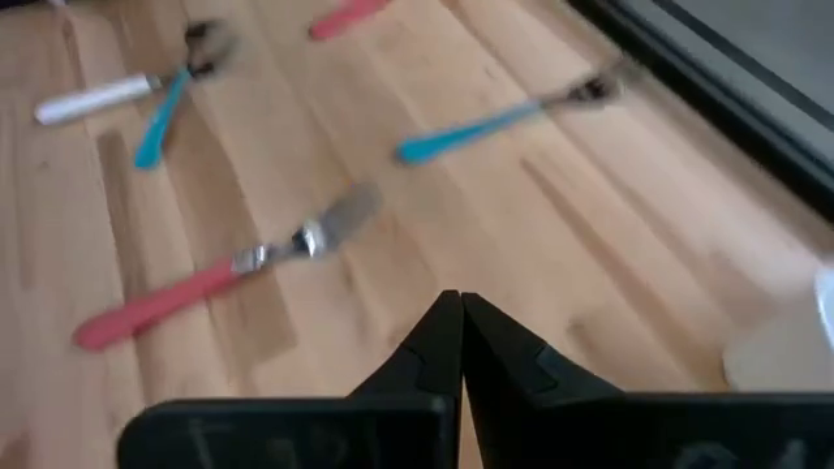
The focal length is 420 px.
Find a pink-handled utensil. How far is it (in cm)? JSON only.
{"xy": [326, 229], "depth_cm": 27.6}
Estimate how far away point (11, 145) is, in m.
0.32
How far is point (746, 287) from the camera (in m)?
0.24
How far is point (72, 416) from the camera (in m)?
0.23
